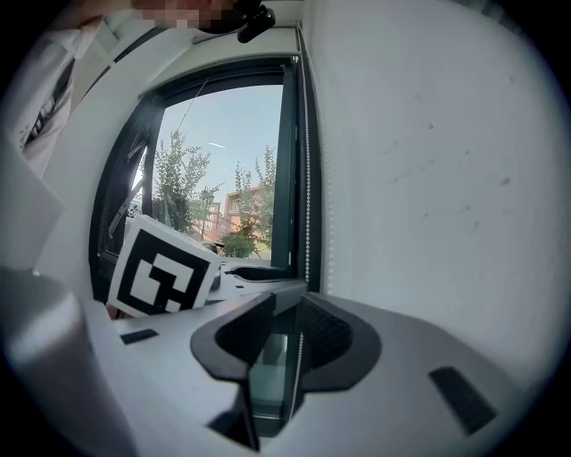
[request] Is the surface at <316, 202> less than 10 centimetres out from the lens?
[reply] no
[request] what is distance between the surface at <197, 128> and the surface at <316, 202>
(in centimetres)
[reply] About 61.6 centimetres, straight-line.
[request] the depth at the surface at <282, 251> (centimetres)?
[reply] That's 23.7 centimetres.
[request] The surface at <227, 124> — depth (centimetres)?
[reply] The surface at <227, 124> sits about 43.9 centimetres away.
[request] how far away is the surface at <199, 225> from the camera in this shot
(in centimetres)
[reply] 48.1 centimetres, roughly.
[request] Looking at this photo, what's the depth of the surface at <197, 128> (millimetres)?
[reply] The surface at <197, 128> sits about 441 millimetres away.
